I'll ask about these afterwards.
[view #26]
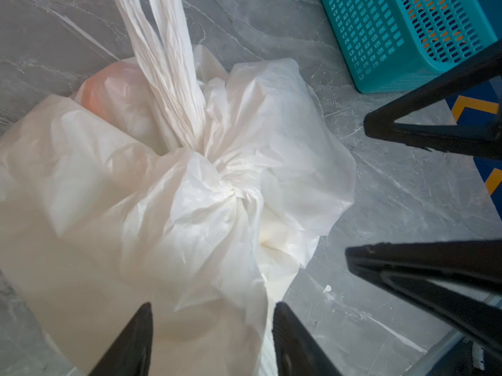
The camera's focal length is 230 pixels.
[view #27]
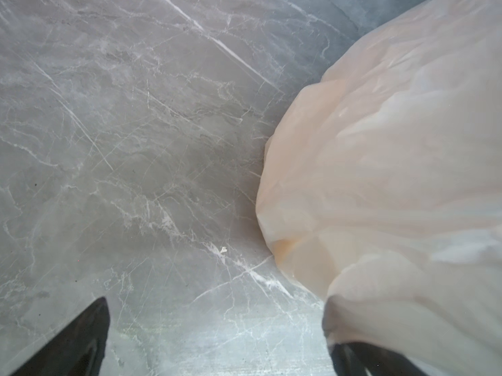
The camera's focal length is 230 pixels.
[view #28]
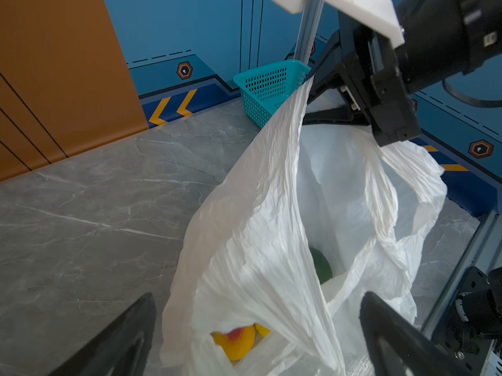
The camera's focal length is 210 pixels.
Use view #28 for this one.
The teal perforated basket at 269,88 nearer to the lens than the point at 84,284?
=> no
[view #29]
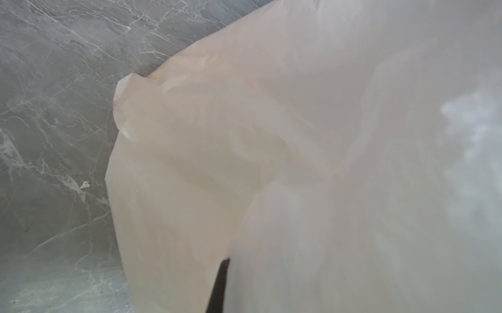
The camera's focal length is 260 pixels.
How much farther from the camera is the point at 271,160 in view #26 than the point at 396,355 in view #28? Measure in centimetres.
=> 4.8 cm
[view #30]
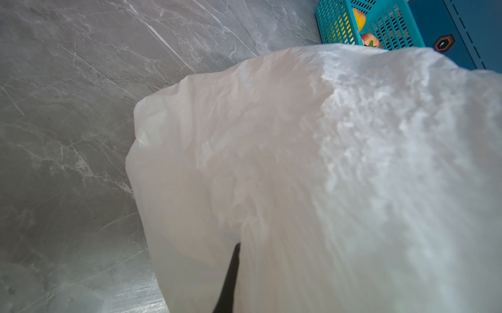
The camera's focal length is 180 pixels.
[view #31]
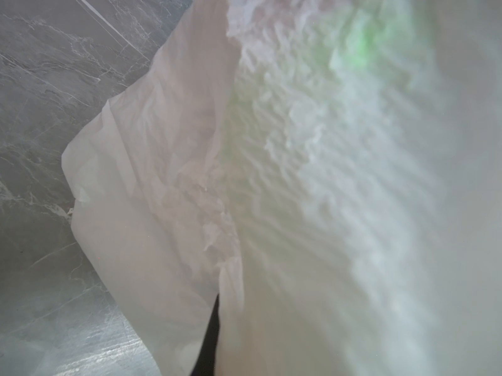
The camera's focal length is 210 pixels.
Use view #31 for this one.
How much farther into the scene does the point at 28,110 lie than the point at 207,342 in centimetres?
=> 14.1 cm
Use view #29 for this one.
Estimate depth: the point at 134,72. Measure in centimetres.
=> 24.9 cm
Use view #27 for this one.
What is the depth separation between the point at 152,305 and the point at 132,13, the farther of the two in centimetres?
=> 7.5 cm
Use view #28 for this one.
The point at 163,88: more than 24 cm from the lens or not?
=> yes
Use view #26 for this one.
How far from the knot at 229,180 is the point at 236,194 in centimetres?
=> 0.7 cm
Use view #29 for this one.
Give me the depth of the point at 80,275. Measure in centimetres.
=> 21.8 cm
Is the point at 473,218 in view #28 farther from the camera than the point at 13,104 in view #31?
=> yes
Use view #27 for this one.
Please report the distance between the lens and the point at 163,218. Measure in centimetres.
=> 25.0 cm
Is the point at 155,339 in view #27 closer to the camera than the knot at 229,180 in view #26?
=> no
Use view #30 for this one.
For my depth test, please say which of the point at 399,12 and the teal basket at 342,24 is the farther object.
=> the point at 399,12
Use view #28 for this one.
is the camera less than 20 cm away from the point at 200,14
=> no
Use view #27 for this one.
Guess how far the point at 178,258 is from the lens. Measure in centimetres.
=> 24.4 cm
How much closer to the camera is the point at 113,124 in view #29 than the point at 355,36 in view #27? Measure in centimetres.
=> 11.8 cm
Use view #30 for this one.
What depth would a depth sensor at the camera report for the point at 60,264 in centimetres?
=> 20.1 cm
